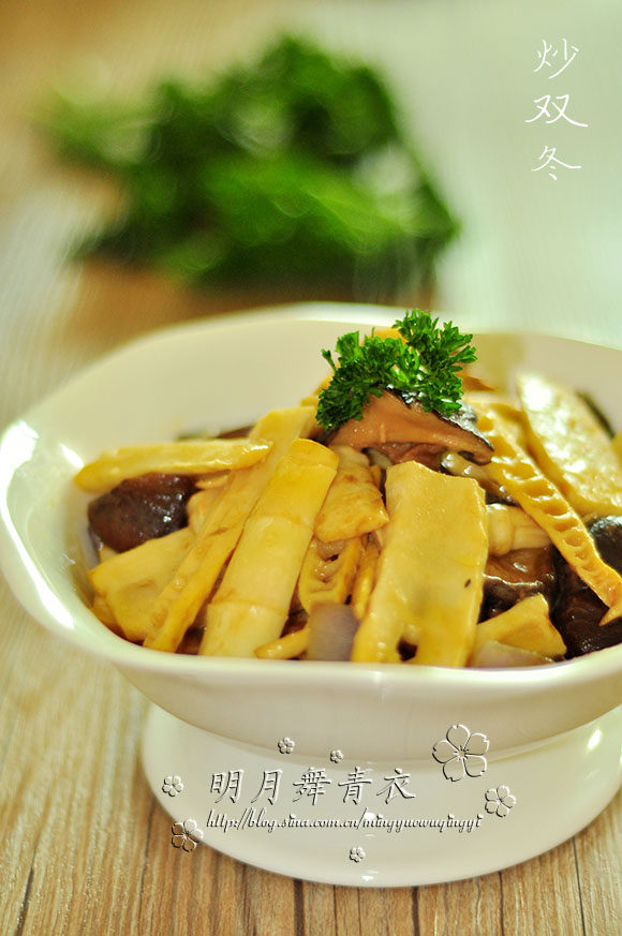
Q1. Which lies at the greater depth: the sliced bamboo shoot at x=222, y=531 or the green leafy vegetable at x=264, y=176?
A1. the green leafy vegetable

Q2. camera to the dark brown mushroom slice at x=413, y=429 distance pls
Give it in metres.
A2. 0.338m

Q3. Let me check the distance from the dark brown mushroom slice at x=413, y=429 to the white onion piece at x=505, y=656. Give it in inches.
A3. 2.4in

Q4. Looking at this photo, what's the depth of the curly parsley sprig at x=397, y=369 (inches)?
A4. 13.6in

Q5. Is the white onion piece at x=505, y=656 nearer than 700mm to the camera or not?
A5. yes

